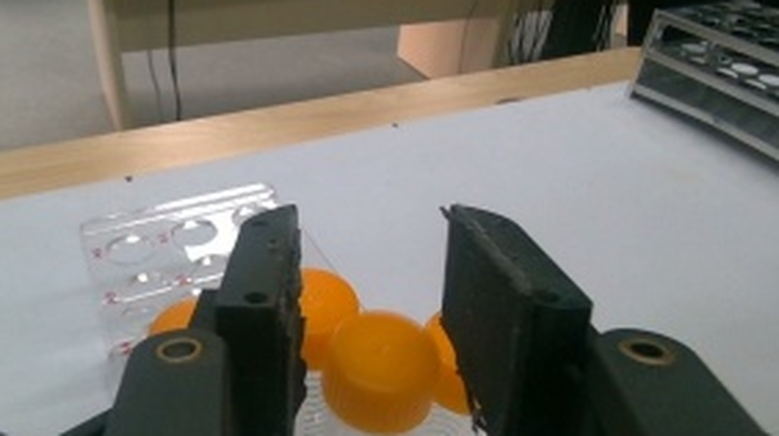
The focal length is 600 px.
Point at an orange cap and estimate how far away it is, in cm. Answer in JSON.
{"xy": [382, 357], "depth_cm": 10.0}
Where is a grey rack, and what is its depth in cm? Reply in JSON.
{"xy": [769, 75], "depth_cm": 42.3}
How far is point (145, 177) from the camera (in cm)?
38.4
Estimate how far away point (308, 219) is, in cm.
35.5
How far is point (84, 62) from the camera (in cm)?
226.5
